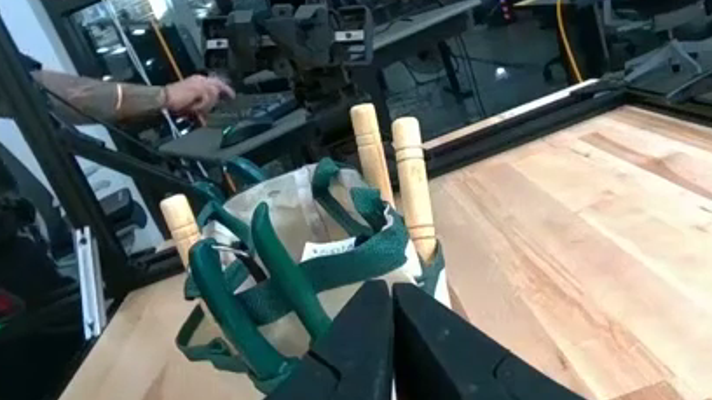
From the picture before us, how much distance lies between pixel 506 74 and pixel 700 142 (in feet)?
10.99

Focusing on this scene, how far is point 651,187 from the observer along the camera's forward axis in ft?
1.72

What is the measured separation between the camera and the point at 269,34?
21.13 inches

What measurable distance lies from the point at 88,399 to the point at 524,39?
3.68 m

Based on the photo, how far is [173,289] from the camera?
72.7 centimetres

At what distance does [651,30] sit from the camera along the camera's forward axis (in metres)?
3.34

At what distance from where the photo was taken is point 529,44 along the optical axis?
372.6 cm

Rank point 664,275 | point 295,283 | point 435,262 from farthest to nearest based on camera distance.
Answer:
point 664,275 → point 435,262 → point 295,283

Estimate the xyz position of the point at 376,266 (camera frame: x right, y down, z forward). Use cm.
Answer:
(1.0, 3.2, 27.3)

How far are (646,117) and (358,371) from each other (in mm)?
713

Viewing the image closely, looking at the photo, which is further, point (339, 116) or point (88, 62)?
point (88, 62)

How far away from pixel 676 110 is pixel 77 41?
12.834 ft

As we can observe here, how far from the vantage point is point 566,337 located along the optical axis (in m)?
0.38

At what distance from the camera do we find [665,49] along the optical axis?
10.898ft

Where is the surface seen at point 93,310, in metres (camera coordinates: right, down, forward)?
(-0.330, 0.138, 0.699)

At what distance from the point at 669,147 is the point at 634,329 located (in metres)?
0.30

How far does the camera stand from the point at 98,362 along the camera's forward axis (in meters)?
0.60

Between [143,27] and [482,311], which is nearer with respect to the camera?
[482,311]

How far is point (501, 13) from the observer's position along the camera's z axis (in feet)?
12.05

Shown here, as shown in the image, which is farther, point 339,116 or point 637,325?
point 339,116

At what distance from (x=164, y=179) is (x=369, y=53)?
1.136 ft

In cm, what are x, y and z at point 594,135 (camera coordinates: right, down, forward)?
(29.1, -7.9, 69.6)

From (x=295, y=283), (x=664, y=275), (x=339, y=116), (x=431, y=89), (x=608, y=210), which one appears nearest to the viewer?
(x=295, y=283)
